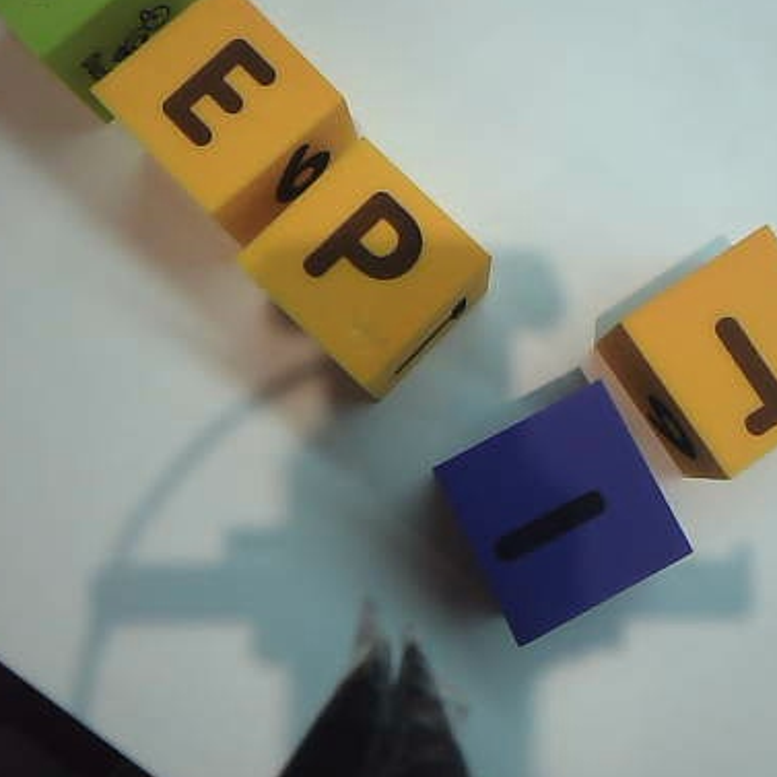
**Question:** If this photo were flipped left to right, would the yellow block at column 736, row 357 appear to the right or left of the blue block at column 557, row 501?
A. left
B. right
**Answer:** A. left

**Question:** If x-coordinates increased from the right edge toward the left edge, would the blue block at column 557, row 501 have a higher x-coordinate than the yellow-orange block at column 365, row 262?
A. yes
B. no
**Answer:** B. no

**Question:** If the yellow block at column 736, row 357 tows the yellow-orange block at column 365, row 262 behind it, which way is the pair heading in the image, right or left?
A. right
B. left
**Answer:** A. right

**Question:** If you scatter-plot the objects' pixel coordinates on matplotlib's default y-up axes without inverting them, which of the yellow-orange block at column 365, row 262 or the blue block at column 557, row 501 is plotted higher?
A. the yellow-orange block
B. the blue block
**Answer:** B. the blue block

